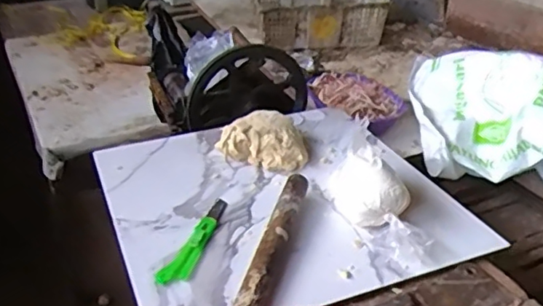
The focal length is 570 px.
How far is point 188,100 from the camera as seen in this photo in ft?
3.741

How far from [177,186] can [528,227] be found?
96.4 centimetres

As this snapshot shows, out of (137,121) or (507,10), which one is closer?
(137,121)

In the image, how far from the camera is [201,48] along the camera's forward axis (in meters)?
1.254

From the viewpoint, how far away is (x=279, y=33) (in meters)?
1.953

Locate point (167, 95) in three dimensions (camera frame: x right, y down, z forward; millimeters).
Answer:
(-234, -129, 1275)

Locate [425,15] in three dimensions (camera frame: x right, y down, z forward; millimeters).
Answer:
(667, -594, 2461)

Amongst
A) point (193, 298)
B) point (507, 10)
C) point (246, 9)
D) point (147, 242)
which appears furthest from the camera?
point (246, 9)

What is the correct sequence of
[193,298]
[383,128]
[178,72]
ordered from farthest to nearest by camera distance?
[383,128] > [178,72] > [193,298]

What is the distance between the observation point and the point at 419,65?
1.558 m

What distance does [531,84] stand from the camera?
1.341 metres

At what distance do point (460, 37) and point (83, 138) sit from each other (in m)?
1.382

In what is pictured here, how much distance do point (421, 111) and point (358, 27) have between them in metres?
0.665

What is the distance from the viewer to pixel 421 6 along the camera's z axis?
240.2 centimetres

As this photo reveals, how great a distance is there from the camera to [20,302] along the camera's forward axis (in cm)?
169.3

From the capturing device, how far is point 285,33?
1.950 metres

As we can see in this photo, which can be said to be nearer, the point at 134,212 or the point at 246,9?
the point at 134,212

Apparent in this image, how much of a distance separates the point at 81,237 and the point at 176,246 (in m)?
1.001

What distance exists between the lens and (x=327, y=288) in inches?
27.81

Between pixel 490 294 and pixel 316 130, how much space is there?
471mm

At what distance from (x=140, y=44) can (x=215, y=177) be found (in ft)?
4.310

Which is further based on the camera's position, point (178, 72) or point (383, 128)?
point (383, 128)

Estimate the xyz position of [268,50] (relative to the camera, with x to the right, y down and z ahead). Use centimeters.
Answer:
(-0.7, -20.5, 113.7)
